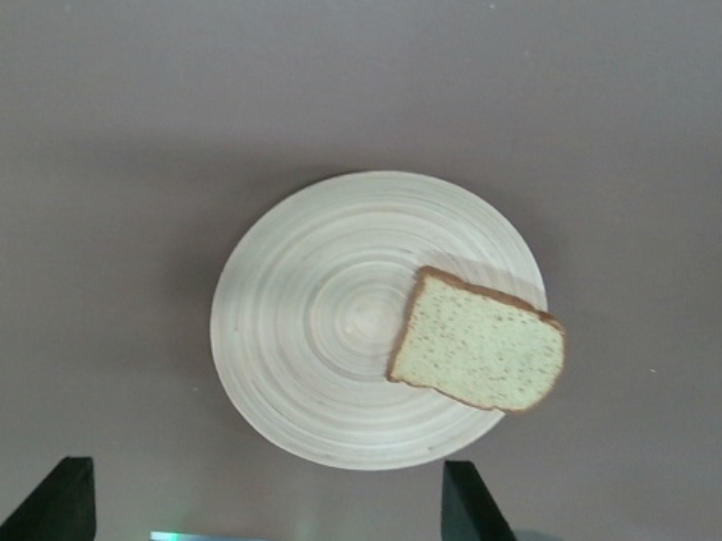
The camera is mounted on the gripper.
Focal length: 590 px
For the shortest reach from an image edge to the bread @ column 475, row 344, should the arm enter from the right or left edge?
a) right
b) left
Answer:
a
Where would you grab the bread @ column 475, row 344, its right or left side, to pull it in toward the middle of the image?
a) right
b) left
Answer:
b
